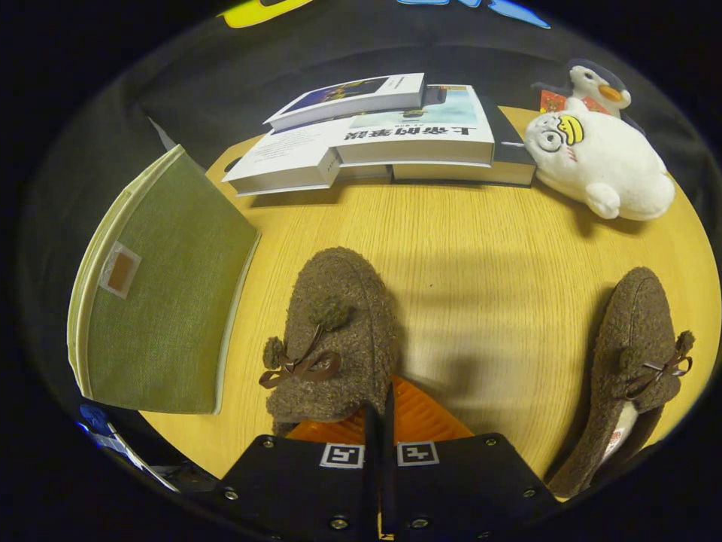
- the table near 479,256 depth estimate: 8 inches.
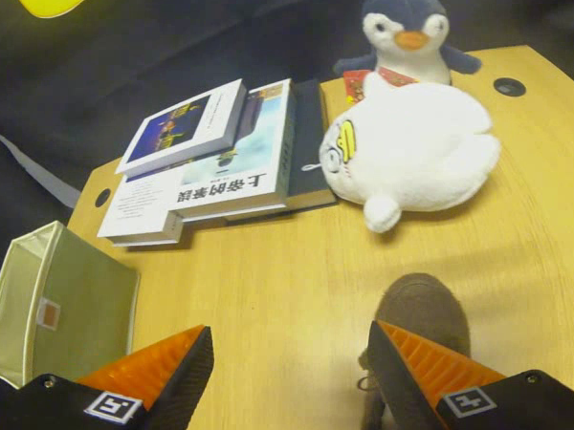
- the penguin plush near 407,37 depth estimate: 10 inches.
